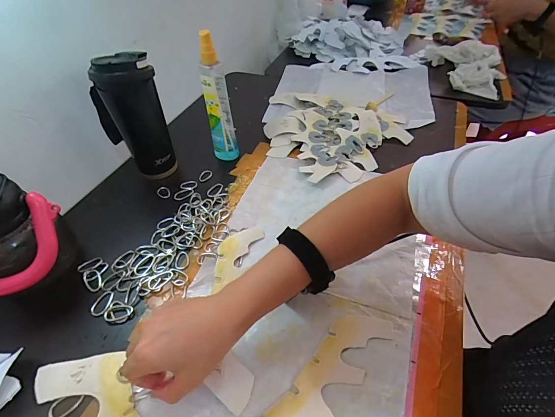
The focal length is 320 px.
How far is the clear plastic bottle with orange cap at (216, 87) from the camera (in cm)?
53.8
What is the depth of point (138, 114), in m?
0.49
